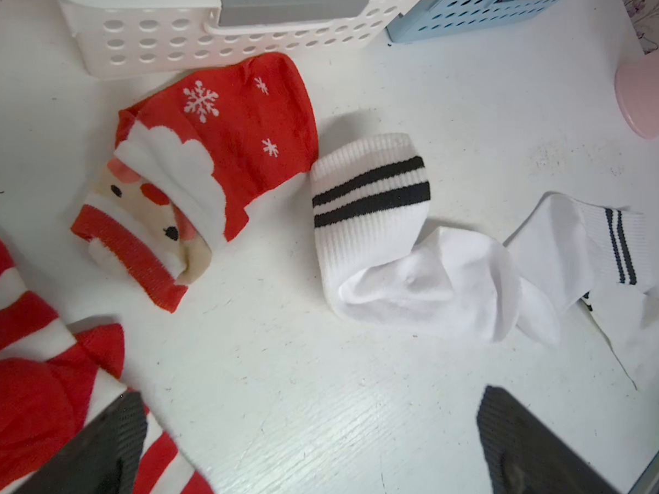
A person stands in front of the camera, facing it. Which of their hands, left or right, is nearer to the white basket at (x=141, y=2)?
right
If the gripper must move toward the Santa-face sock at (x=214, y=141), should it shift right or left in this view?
left
